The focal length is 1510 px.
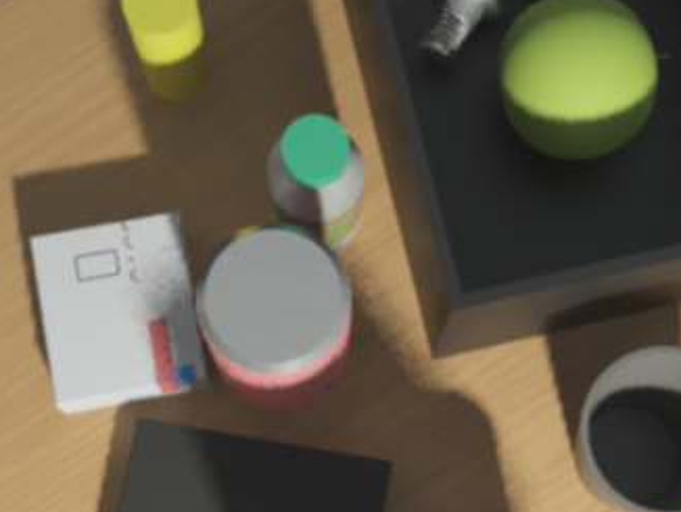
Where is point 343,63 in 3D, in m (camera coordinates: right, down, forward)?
(0.002, -0.100, 0.793)

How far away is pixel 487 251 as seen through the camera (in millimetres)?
766

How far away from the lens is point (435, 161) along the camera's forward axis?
77.8cm

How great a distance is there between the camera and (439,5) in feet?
2.619

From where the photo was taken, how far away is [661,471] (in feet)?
2.423

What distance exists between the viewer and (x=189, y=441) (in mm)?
724

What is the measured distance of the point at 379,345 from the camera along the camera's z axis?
75.7cm

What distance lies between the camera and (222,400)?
0.750m

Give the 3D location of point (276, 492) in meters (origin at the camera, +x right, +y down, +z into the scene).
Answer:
(-0.031, 0.113, 0.718)

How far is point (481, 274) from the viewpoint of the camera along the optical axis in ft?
2.504

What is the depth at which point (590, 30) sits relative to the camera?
709mm
